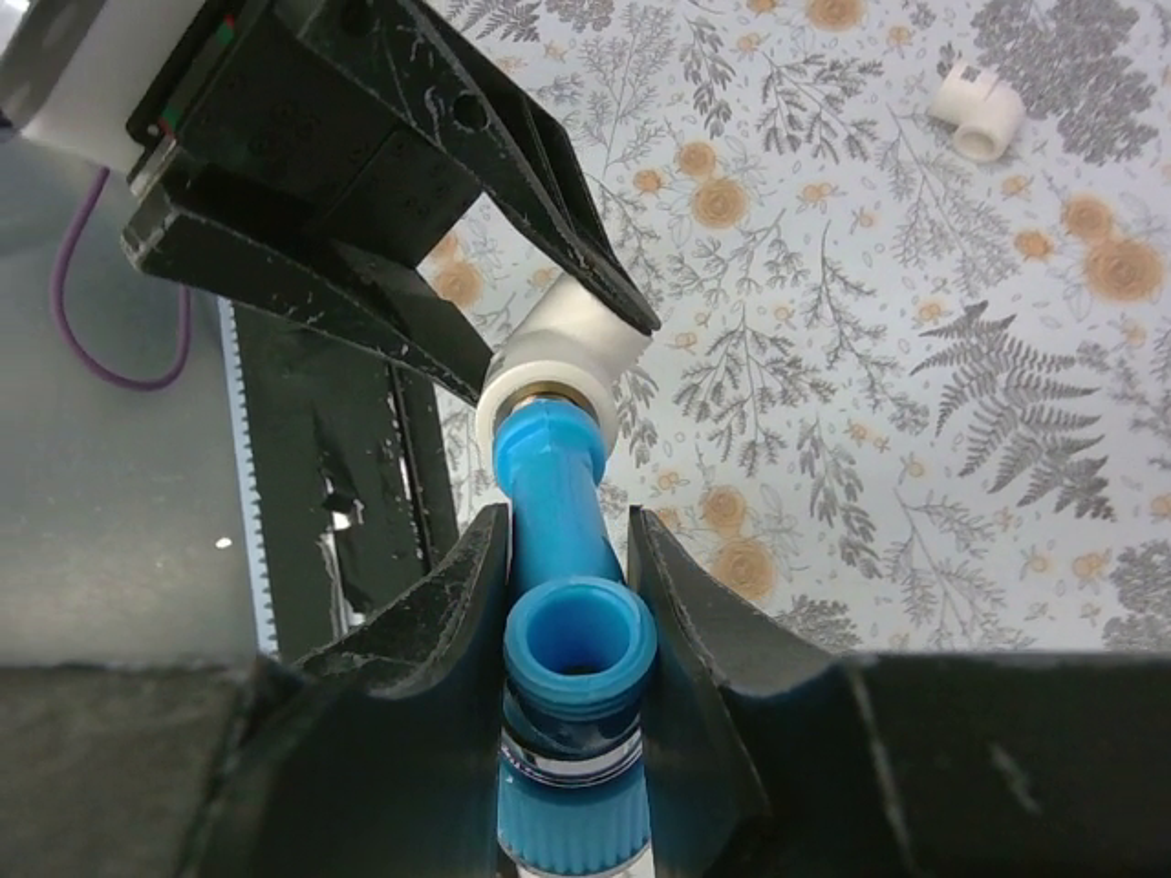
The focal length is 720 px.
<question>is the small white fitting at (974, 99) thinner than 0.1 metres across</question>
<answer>Yep</answer>
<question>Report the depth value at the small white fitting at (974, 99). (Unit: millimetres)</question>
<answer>467</answer>
